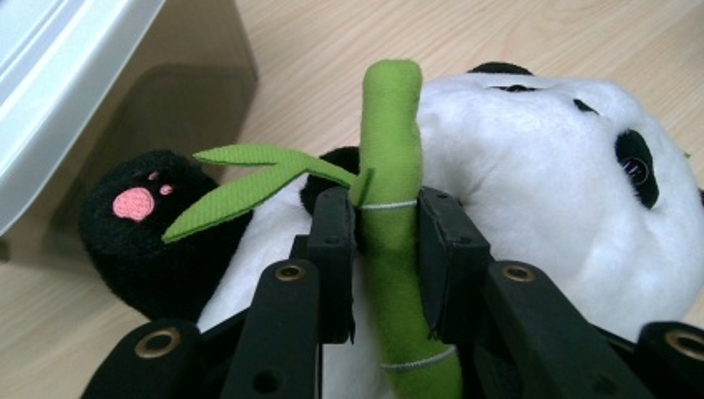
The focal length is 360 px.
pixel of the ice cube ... not in view
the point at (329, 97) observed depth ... 11.2 inches
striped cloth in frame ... false
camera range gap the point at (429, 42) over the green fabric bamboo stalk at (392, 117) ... 7.7 inches
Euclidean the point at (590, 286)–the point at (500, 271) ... 1.8 inches
